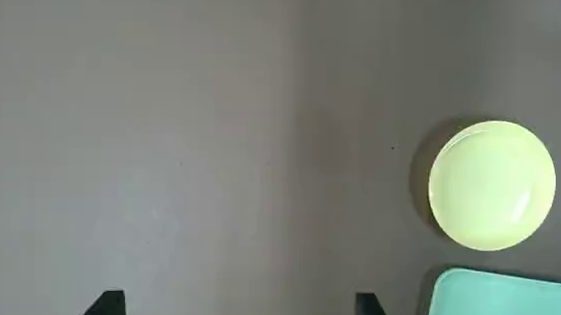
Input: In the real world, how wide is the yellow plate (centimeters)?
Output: 18.4
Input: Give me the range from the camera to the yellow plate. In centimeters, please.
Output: 56.3
